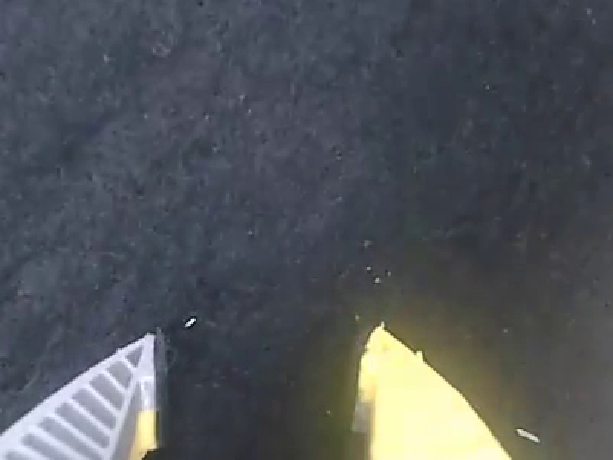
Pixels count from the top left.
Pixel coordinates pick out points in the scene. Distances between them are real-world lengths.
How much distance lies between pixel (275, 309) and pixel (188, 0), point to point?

2.2in

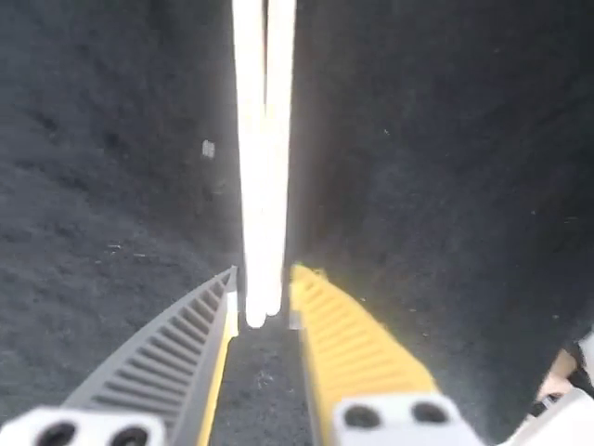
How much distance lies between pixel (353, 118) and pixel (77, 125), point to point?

3.0in

